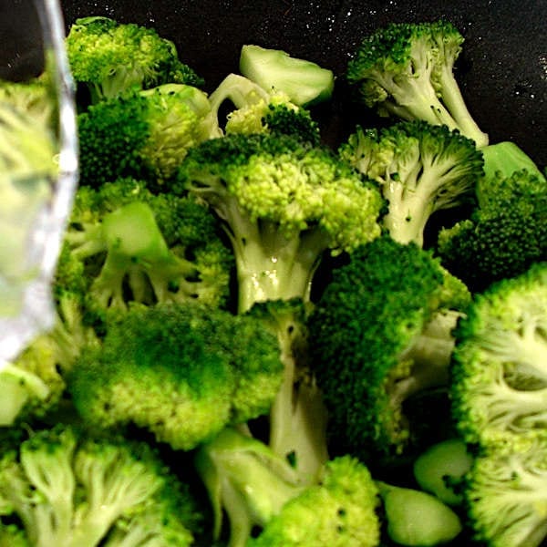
Query: Compare the broccoli stem at (459, 107) with the pale green broccoli stem at (298, 413): which one is closer to the camera?
Result: pale green broccoli stem
Query: The pale green broccoli stem at (298, 413) — how wide is it in reality, in millimeters? Digits only.
Result: 13
